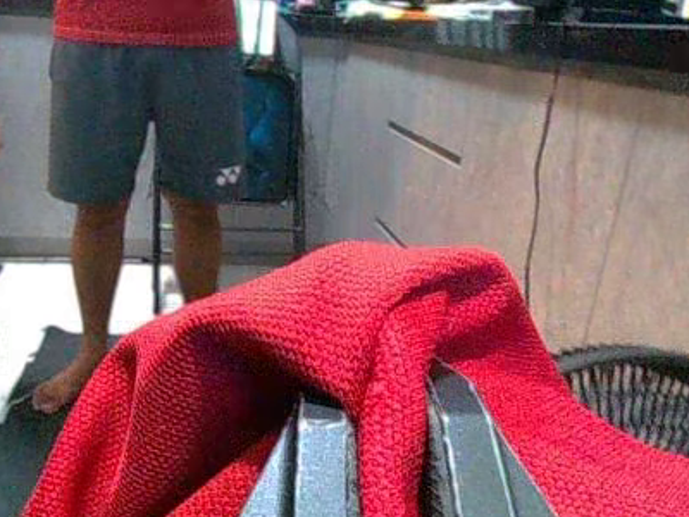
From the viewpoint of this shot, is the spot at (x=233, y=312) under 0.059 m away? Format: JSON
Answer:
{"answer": false}
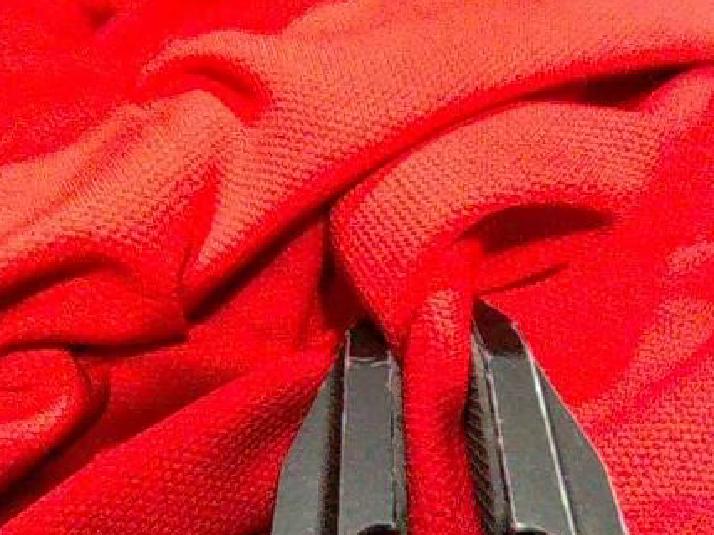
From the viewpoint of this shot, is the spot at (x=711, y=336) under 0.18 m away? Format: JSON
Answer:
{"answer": true}
